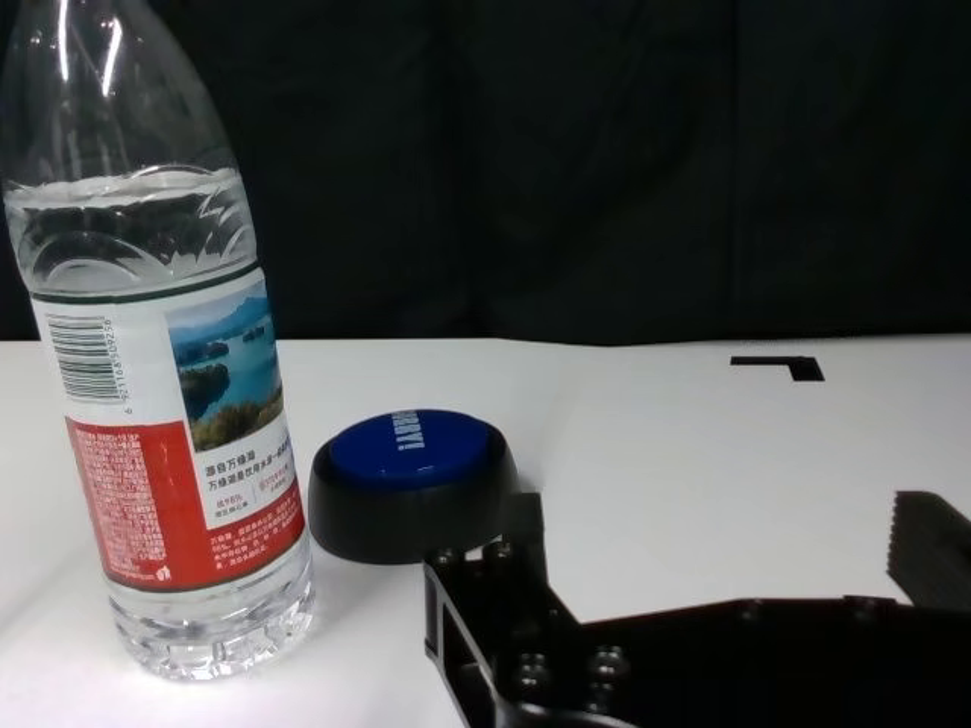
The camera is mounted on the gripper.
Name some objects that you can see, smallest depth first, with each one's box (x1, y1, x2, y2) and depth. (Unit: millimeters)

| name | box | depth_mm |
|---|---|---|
| clear plastic water bottle | [0, 0, 313, 679] | 237 |
| blue push button | [329, 410, 490, 491] | 357 |

